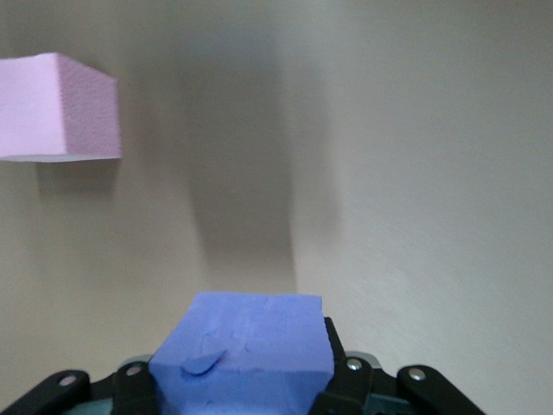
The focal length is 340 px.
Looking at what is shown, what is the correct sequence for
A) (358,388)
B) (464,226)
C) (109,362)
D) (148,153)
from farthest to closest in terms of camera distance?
(109,362)
(148,153)
(464,226)
(358,388)

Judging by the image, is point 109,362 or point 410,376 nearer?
point 410,376

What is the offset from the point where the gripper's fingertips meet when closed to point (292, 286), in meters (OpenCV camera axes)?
(0.021, -0.002, 0.085)

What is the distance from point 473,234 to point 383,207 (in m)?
0.064

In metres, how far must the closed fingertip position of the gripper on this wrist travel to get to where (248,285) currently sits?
0.091

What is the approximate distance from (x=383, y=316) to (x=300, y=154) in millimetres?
132

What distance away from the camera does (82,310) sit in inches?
10.85

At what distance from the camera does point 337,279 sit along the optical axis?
24.4 cm

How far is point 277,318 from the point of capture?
143 mm

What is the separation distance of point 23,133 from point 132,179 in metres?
0.074

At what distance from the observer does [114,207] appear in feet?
0.856

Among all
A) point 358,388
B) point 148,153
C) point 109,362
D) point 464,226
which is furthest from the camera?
point 109,362

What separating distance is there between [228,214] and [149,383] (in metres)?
0.155

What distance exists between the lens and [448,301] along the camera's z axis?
0.235m

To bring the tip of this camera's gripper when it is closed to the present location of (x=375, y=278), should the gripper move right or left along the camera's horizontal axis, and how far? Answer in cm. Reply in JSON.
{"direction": "right", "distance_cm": 8.0}

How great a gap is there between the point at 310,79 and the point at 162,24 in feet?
0.382

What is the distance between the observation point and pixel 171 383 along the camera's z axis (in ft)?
0.348

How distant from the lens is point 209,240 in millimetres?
254

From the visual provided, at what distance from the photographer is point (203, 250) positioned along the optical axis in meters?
0.255

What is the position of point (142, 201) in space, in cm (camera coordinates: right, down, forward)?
(-10.5, -0.5, 25.8)

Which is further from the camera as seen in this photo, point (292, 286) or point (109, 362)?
point (109, 362)

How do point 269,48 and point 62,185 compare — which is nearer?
point 269,48

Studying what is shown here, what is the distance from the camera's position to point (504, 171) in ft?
0.725

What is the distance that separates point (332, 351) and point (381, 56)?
0.192 metres

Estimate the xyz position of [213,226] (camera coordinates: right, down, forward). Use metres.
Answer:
(-0.049, 0.014, 0.252)

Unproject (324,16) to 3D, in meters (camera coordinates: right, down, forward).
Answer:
(0.031, -0.131, 0.227)

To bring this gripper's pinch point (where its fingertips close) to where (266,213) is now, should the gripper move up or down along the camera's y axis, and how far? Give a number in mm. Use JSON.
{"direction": "up", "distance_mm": 56}
